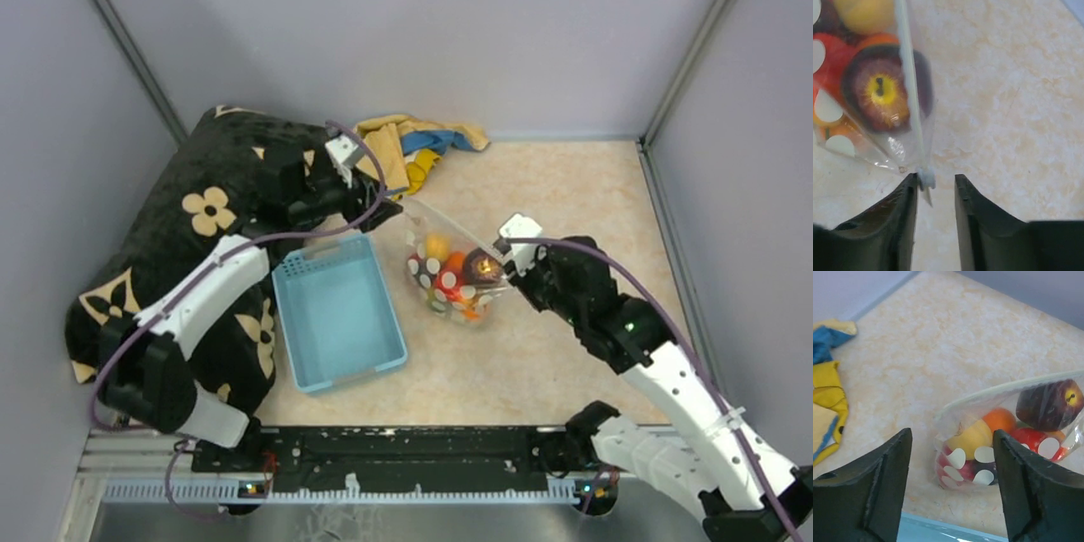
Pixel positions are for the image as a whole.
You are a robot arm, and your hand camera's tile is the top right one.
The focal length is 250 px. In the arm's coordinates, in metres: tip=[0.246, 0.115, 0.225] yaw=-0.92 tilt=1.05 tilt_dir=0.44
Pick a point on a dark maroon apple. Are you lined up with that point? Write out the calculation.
Dark maroon apple: at (882, 89)
Going straight down, the gripper lands at: (885, 174)
Offset right in the picture ~ -0.033 m
Offset up in the picture ~ 0.056 m
Picture right, in the arm's axes = (cos(yaw), sin(yaw)) = (cos(-0.92), sin(-0.92)) = (0.606, -0.796)
Picture up, in the arm's axes = (-sin(yaw), cos(yaw)) = (0.796, 0.606)
Move = offset right * picture right + offset up * picture up = -0.033 * (0.606, -0.796) + 0.056 * (0.796, 0.606) = (0.025, 0.060) m
Goal = tip + move = (0.246, 0.115) + (0.025, 0.060) = (0.271, 0.175) m
Length of the move = sqrt(0.025**2 + 0.060**2) = 0.065 m
Lined up (within 0.02 m)? 0.065 >= 0.02, so no
